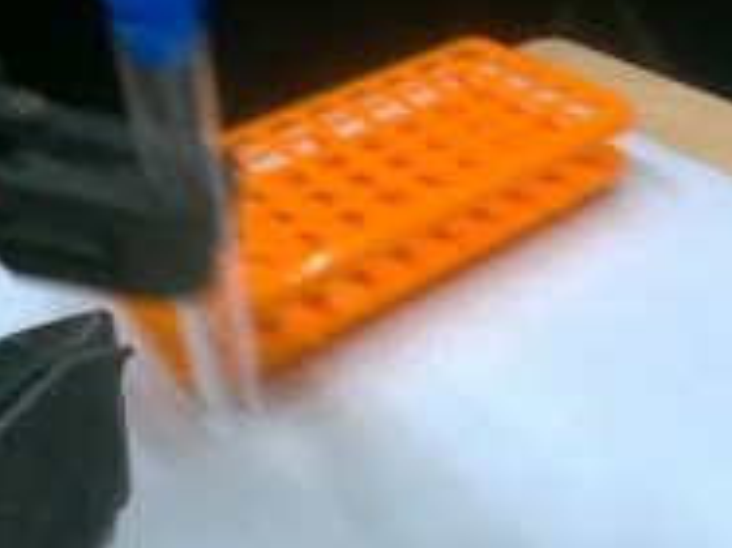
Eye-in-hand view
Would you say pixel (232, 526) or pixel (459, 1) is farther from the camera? Pixel (459, 1).
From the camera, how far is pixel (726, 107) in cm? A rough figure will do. Roughly 51 cm.
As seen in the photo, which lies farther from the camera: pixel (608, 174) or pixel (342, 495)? Pixel (608, 174).
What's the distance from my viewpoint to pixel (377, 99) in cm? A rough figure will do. Roughly 43 cm.
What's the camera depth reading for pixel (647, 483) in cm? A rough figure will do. Roughly 28 cm.
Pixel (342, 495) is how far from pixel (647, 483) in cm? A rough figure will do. Roughly 11 cm.
